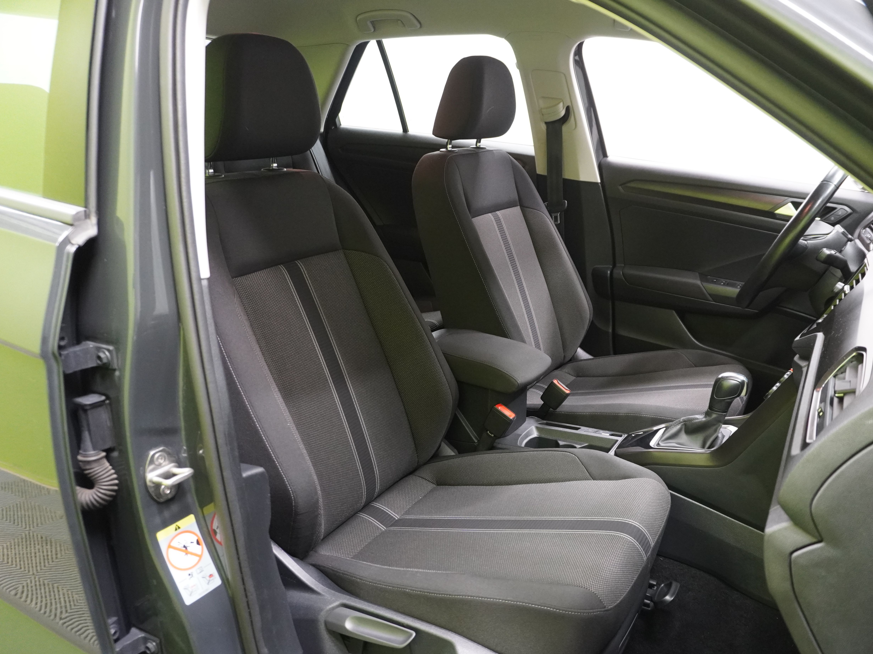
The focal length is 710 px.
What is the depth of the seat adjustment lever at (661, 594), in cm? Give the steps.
Edges: (644, 594), (677, 594)
Actual span ≈ 5.0 cm
Apparent span = 677 - 644 = 33 px
Distance from the camera = focal length × actual span / apparent span = 710 × 5.0 / 33 = 107.6 cm
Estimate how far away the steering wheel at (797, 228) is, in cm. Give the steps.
Edges: (840, 170), (738, 305)
Actual span ≈ 35.9 cm
Apparent span = √((840 - 738)² + (305 - 170)²) = 169 px
Distance from the camera = focal length × actual span / apparent span = 710 × 35.9 / 169 = 150.8 cm
